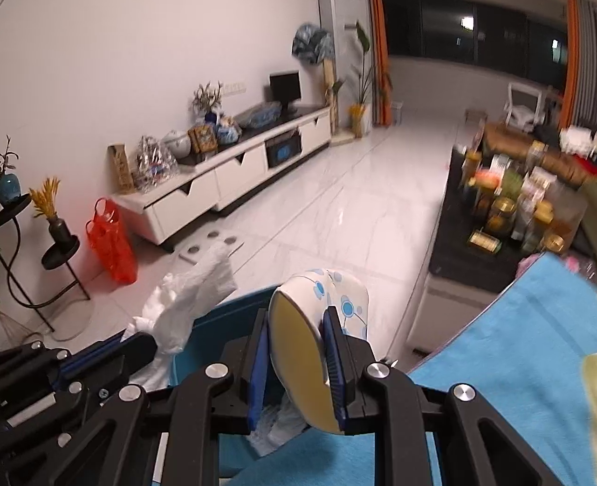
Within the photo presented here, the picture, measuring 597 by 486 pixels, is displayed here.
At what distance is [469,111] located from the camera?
11.872ft

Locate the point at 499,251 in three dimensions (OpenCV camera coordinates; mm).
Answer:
(684, 27, 801)

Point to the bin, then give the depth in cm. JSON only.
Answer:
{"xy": [223, 316], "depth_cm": 33.9}

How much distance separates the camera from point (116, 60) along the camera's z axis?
1250 millimetres

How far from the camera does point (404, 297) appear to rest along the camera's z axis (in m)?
1.284

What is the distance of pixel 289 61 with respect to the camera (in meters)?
2.727

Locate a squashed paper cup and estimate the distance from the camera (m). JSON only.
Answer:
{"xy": [316, 321], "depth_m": 0.105}

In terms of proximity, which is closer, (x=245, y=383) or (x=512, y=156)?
(x=245, y=383)

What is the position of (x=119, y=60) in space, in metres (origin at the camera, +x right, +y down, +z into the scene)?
(-1.119, -1.154, 1.268)

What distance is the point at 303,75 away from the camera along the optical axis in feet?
9.877

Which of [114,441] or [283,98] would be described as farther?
[283,98]

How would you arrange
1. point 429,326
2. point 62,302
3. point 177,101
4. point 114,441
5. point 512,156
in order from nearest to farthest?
point 114,441
point 429,326
point 62,302
point 512,156
point 177,101

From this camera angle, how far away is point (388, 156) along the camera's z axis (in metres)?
2.810

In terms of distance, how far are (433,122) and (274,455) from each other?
485.1 cm

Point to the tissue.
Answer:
(185, 298)

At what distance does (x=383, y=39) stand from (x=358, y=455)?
13.787ft

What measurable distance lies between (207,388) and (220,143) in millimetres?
2131

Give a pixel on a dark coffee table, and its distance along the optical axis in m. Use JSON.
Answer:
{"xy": [470, 261], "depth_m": 0.781}

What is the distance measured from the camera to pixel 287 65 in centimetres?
272.1

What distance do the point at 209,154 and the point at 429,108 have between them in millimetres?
3848

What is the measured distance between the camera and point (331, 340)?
9.1 cm
